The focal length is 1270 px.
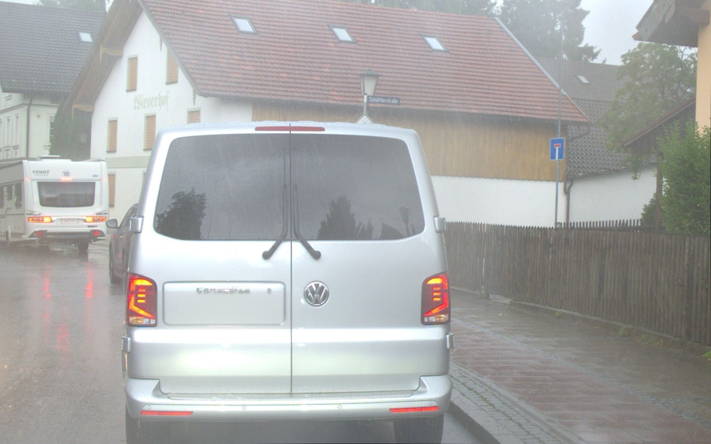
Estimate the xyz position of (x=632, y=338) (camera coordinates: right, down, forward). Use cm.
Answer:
(293, 126, 1332)

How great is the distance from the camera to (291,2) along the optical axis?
4787 centimetres

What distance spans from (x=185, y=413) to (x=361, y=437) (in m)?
0.92

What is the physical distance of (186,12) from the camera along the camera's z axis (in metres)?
44.4

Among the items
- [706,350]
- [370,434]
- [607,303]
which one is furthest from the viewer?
[607,303]

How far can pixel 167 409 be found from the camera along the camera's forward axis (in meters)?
6.53

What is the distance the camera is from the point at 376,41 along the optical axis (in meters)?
47.1

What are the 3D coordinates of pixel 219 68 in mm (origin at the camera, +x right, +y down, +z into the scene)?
(-4381, -4839, 41520)

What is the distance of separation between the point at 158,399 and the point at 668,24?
12.9m

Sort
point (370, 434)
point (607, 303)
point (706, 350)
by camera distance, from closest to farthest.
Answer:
point (370, 434) → point (706, 350) → point (607, 303)

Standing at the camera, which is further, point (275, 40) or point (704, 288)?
point (275, 40)

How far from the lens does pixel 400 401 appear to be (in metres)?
6.66

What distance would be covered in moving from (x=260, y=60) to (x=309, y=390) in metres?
37.1

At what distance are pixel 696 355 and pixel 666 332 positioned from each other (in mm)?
850

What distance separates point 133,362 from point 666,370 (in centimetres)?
572

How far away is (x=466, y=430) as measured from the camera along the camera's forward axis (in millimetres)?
6641

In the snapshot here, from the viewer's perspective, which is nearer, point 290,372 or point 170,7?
point 290,372

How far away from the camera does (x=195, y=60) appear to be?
41.7m

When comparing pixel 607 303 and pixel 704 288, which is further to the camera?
pixel 607 303

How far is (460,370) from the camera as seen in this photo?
21.9 feet

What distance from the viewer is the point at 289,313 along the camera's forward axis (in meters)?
6.54

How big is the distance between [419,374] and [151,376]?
1399 millimetres

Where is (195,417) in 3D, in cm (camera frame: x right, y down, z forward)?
(-81, 102, 649)
